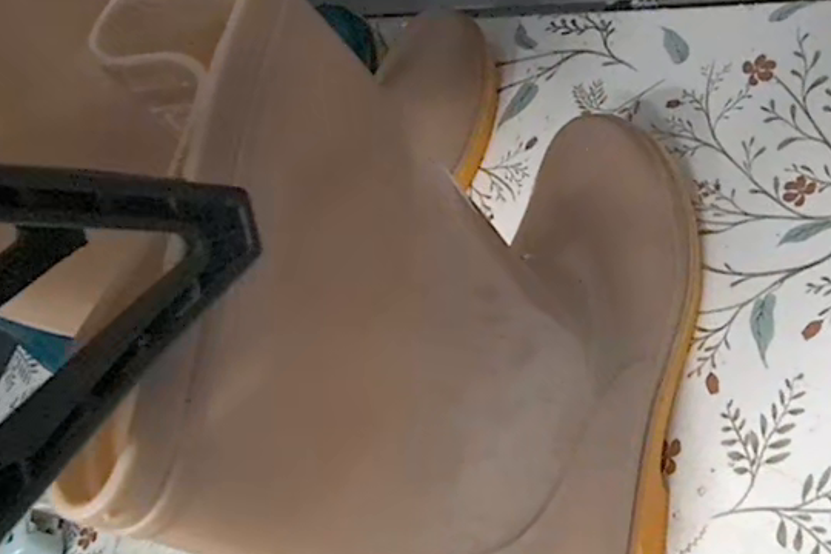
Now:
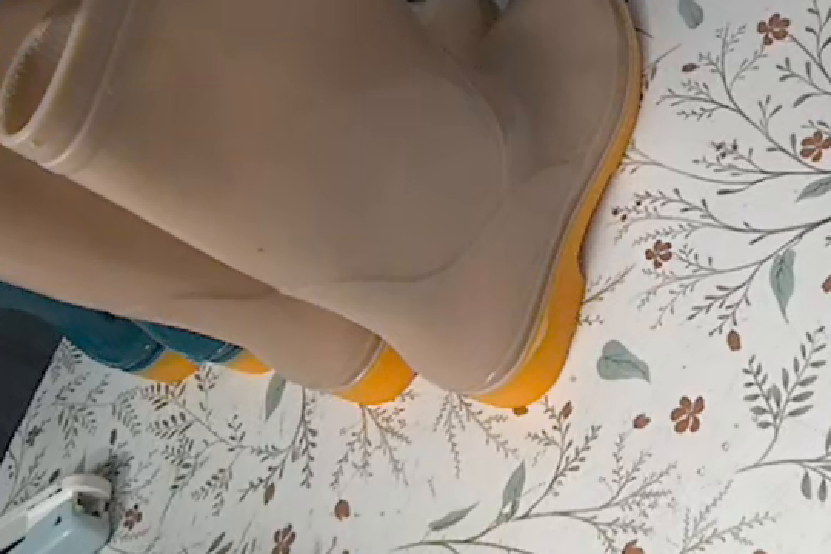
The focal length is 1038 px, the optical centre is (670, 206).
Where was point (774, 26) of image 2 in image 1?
[760, 67]
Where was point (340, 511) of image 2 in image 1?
hidden
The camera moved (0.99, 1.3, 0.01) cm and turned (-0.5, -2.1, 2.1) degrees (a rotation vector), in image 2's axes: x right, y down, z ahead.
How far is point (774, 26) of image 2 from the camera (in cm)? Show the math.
In image 1: (760, 67)
Lens distortion: small, but non-square pixels can throw off triangulation
Depth ~ 53.9 cm
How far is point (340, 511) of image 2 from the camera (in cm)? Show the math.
In image 1: hidden, so can't triangulate
Depth ~ 52.9 cm
